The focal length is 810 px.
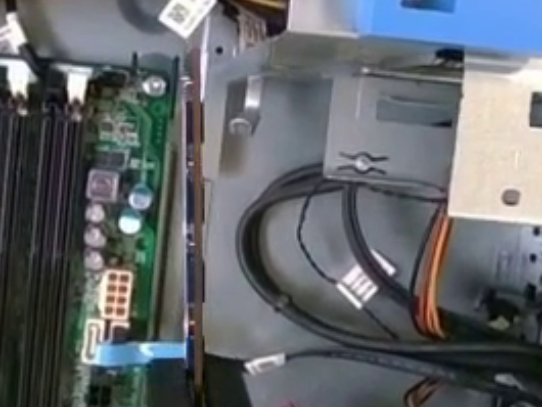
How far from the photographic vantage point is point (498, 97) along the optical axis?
17.6 centimetres

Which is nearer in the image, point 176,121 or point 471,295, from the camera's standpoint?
point 176,121

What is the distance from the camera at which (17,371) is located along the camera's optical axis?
300 millimetres

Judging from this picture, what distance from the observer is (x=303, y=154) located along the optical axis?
332 mm

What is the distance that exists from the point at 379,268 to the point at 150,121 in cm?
10.1

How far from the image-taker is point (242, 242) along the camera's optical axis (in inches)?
12.75

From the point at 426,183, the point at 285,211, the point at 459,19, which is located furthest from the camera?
the point at 285,211

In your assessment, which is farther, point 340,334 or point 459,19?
point 340,334

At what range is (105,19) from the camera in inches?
12.10

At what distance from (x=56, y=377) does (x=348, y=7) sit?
0.198 metres

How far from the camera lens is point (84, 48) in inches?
12.08

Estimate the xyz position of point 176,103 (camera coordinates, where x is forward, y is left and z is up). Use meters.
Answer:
(0.309, 0.036, 0.039)

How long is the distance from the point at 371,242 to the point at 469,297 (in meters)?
0.050

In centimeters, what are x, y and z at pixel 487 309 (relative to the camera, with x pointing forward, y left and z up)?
(34.9, -8.6, -4.3)

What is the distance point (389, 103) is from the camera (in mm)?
278

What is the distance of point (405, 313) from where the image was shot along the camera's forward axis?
1.112 feet

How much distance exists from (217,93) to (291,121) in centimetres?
3.5
